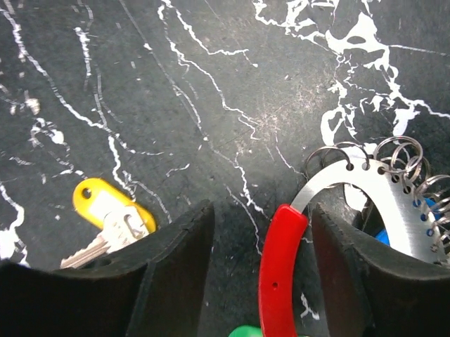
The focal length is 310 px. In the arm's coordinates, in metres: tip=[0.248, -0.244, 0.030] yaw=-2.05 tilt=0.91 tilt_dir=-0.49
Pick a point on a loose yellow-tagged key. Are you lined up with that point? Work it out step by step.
Loose yellow-tagged key: pixel (107, 210)
Where the gripper would land if lowered vertically: (261, 205)
Gap right in the picture ≈ -0.080 m
Gap up in the picture ≈ -0.003 m
Picture right, in the arm's axes = (cos(yaw), sin(yaw)) = (cos(-2.05), sin(-2.05)) = (-0.461, -0.887)
Picture up, in the arm's axes = (-sin(yaw), cos(yaw)) = (0.887, -0.461)
Move = gap right × picture right + gap up × picture up = -0.080 × (-0.461, -0.887) + (-0.003) × (0.887, -0.461) = (0.034, 0.072) m
Target = tip + move = (0.248, -0.244) + (0.034, 0.072) = (0.282, -0.172) m
Distance to move = √(0.034² + 0.072²) = 0.080 m
Lined up (within 0.02 m)? 0.080 ≥ 0.02, so no
